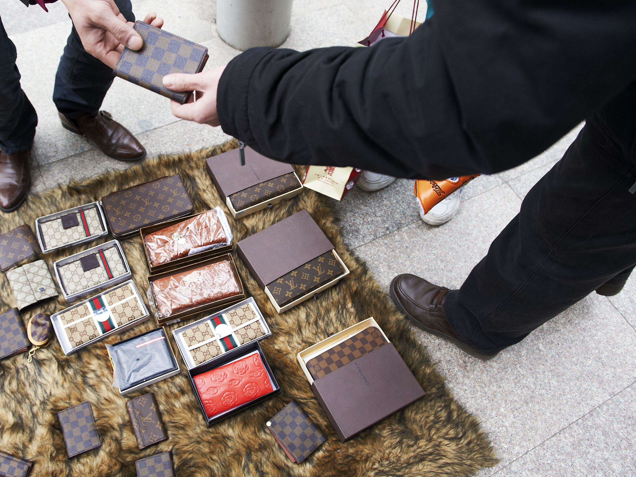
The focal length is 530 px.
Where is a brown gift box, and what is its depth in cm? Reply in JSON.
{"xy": [362, 384], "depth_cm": 93.1}
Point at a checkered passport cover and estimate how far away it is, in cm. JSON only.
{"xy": [160, 60], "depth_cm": 86.0}
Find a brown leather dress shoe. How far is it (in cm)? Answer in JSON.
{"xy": [428, 309], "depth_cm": 100.5}
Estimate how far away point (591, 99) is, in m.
0.481
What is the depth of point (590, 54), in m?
0.463
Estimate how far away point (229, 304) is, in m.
1.023
